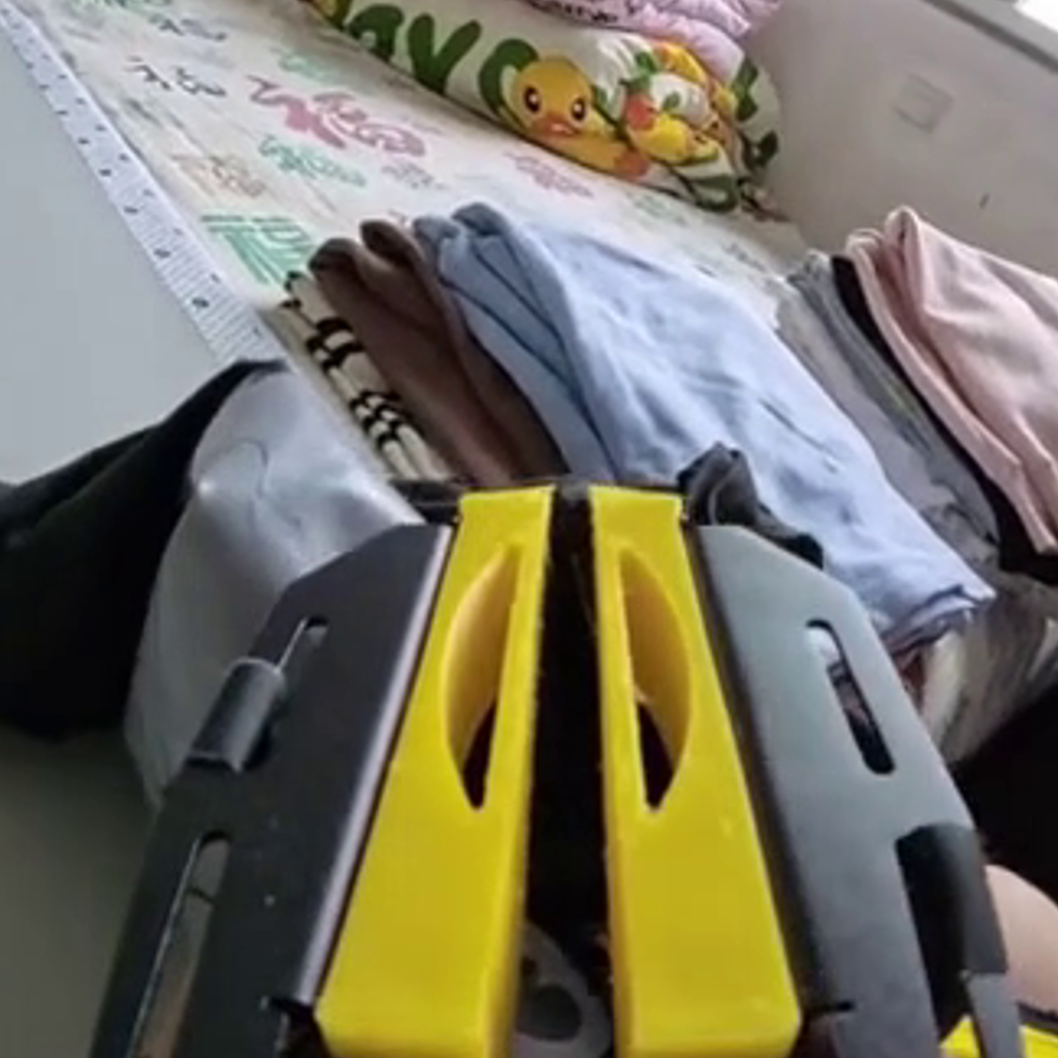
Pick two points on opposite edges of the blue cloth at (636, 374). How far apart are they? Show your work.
Actual size ≈ 43.7 cm
Opposite edges: (431, 263), (945, 543)
Apparent size = √((945 − 431)² + (543 − 263)²) = 585 px
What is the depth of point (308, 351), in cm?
60.9
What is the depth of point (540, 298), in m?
0.612
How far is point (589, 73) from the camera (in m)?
1.426
